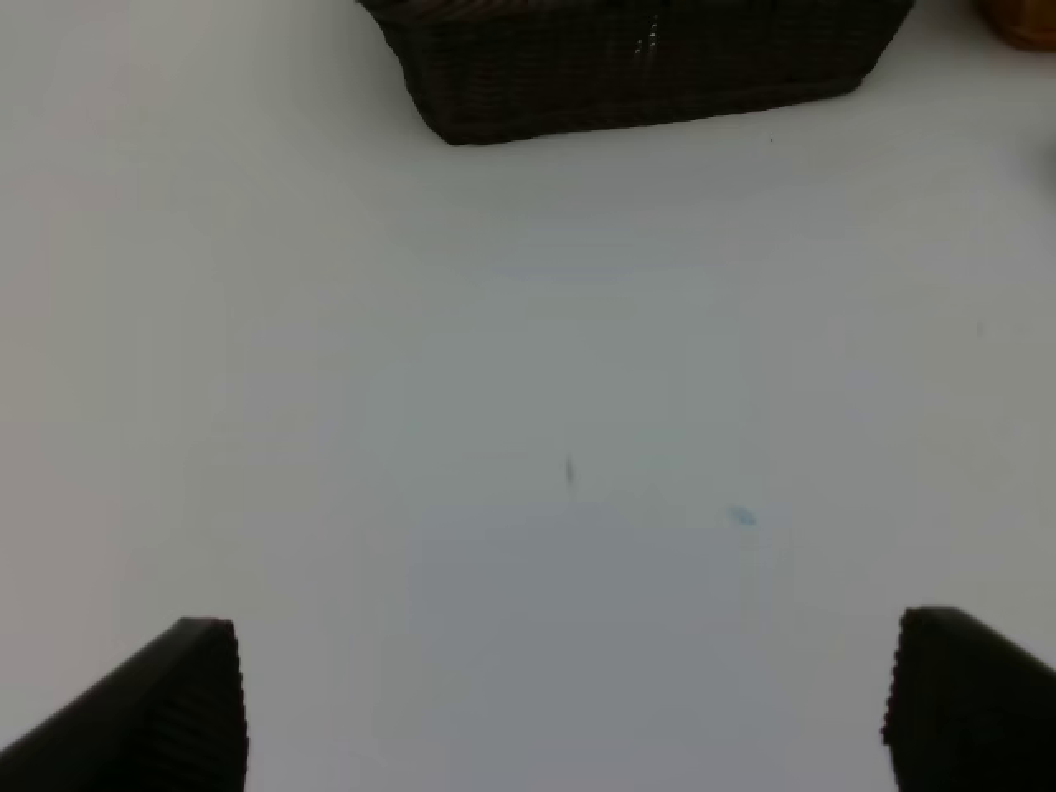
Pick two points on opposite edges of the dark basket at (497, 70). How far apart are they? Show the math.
Real span ≈ 24.6 cm
Edge pixels: (405, 71), (868, 71)
Span in the image = 868 - 405 = 463 px
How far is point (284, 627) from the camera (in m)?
0.374
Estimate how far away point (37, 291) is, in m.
0.472
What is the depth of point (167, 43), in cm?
58.2
